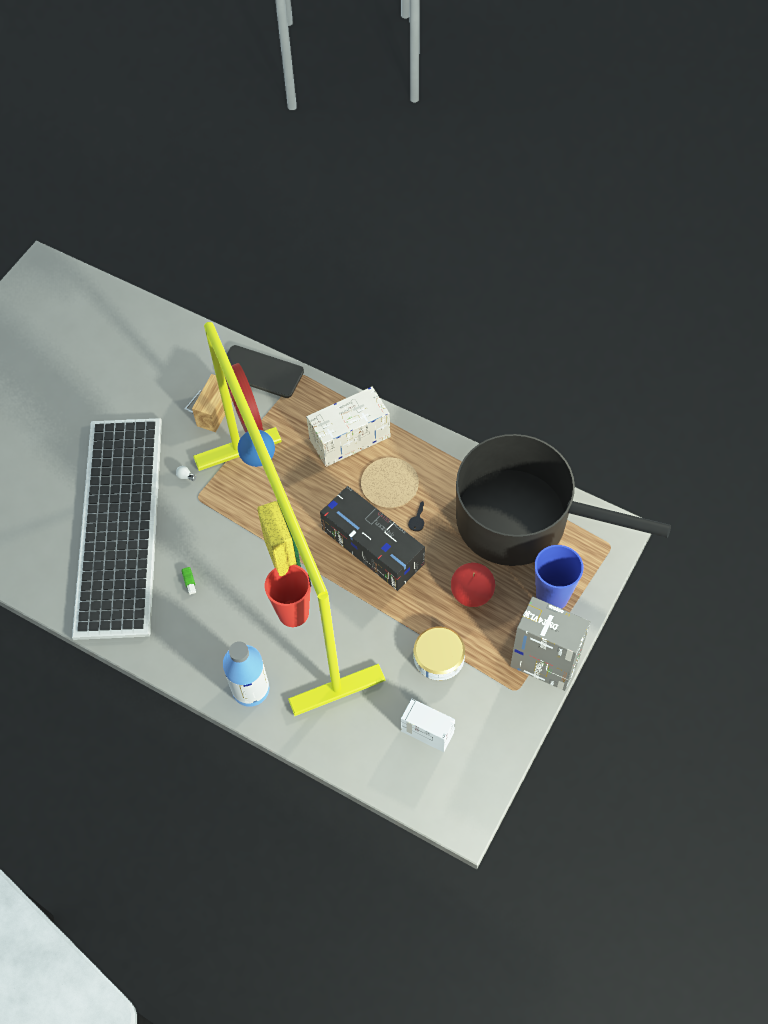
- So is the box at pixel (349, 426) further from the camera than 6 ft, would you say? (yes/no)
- yes
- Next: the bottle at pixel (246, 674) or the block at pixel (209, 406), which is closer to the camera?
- the bottle
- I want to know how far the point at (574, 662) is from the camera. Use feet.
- 6.5 ft
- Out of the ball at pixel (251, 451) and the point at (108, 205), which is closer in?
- the ball at pixel (251, 451)
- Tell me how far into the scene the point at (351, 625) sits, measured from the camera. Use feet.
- 7.0 ft
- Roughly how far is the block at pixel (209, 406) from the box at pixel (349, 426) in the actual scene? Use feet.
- 0.9 ft
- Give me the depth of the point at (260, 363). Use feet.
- 7.8 ft
